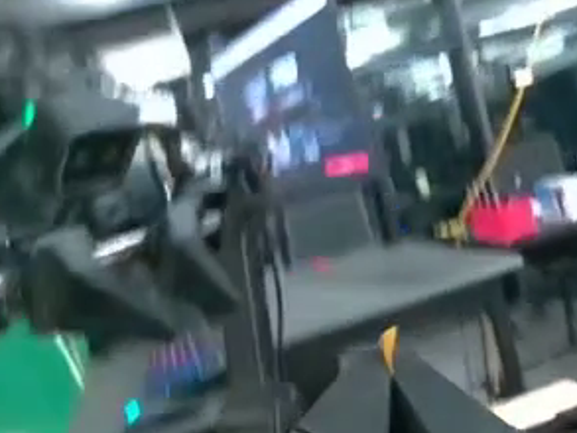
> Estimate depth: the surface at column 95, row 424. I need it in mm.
1069 mm
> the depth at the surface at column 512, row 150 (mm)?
3373 mm
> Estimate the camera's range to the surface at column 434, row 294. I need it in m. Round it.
0.98 m
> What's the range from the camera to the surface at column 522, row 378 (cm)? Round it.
282 cm
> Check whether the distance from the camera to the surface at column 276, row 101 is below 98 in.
yep
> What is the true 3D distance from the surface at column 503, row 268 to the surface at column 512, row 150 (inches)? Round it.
100 in
